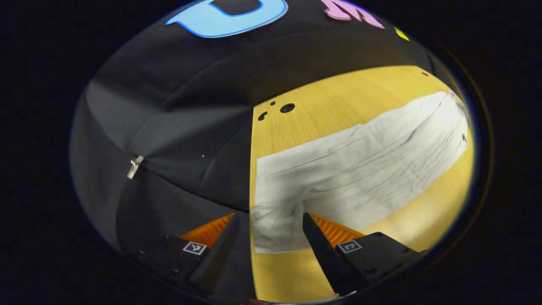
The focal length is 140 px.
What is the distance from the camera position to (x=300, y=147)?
28.8 centimetres

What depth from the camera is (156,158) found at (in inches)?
15.49

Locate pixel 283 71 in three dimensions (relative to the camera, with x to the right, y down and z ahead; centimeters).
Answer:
(4.4, -33.6, 39.4)

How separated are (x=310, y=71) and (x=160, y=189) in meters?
0.767

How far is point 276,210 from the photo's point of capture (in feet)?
0.696

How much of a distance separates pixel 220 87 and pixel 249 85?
107 millimetres

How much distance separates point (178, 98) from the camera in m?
0.371

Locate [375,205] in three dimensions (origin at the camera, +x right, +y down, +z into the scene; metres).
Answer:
(0.151, 0.082, 0.139)

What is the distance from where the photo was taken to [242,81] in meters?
0.410

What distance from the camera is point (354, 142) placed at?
223 millimetres

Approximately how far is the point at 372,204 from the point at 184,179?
1.914 feet

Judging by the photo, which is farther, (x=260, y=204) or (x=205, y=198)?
(x=205, y=198)

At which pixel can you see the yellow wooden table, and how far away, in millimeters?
[338, 106], 322 millimeters

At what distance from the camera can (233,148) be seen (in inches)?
23.00

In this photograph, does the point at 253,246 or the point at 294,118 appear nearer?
the point at 253,246

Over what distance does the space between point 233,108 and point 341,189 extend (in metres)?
0.513

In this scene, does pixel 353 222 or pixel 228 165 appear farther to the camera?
pixel 228 165

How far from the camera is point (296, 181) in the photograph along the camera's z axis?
23.6 cm
